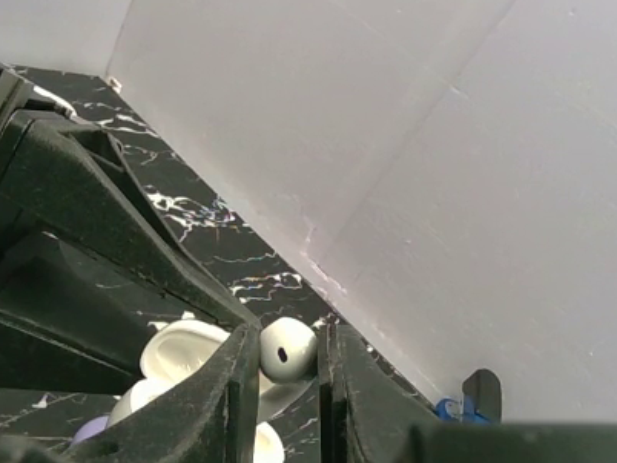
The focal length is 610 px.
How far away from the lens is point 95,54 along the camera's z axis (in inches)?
30.93

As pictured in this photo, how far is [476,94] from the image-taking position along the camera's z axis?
0.554 meters

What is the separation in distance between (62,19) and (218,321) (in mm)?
669

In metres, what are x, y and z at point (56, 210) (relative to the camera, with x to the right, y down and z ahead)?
(-0.064, -0.005, 0.156)

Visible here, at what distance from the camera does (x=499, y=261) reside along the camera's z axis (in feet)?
1.802

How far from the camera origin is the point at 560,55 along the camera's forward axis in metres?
0.513

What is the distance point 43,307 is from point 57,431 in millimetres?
202

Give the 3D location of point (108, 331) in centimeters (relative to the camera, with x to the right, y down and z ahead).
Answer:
(-5.9, 3.0, 17.9)

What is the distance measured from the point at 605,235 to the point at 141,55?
576 millimetres

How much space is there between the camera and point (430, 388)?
1.884 feet

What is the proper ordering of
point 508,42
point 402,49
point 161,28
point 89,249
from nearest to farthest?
point 89,249, point 508,42, point 402,49, point 161,28

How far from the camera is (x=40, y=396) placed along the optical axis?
1.152 feet

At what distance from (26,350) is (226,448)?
0.104 metres

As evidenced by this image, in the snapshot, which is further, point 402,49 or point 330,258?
point 330,258

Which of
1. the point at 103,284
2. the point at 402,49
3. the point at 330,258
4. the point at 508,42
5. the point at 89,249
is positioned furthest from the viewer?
the point at 330,258

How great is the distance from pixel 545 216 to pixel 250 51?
365mm

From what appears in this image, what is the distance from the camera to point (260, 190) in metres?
0.688

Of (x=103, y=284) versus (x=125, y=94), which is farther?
(x=125, y=94)

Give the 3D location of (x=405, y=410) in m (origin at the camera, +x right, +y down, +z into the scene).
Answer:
(0.014, 0.026, 0.088)

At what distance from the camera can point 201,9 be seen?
0.713 metres

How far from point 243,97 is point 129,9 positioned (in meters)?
0.212

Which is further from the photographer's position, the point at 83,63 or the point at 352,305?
the point at 83,63

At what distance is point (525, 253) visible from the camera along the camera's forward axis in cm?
53.7
